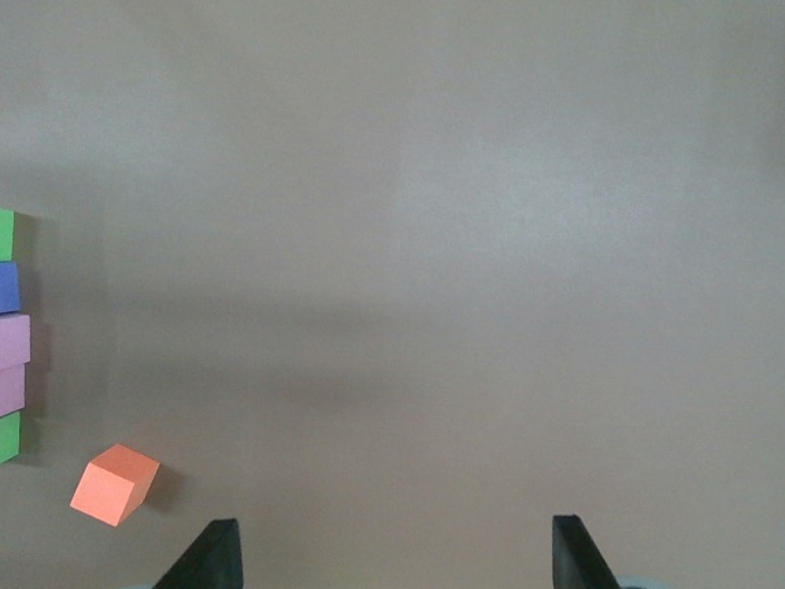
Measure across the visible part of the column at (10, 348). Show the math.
Real span ≈ 31.2 cm
Endpoints: (10, 211), (10, 458)
Apparent span = 458 - 211 = 247 px
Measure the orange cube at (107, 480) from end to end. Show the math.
Real span ≈ 7.7 cm
Endpoints: (84, 470), (144, 497)
Apparent span = √((144 - 84)² + (497 - 470)²) = 66 px
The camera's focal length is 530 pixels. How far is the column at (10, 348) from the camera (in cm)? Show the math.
Depth = focal length · real span / apparent span = 530 · 31.2 / 247 = 66.9 cm
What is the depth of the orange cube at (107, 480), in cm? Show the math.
Depth = focal length · real span / apparent span = 530 · 7.7 / 66 = 61.8 cm
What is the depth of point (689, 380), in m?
0.651
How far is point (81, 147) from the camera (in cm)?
61.7
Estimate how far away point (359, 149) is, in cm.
61.1
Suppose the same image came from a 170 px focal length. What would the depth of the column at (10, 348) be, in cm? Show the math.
Depth = focal length · real span / apparent span = 170 · 31.2 / 247 = 21.5 cm
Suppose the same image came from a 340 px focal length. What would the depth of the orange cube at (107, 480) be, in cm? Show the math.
Depth = focal length · real span / apparent span = 340 · 7.7 / 66 = 39.7 cm
